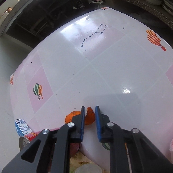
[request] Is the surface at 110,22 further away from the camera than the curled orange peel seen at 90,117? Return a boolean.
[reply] true
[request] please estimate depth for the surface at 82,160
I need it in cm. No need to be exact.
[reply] 12
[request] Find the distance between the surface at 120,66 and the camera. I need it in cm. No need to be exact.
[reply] 13
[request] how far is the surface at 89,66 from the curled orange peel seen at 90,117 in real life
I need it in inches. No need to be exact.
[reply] 4
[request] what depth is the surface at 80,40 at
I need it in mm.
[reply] 168
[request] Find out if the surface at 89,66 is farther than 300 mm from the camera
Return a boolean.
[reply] false
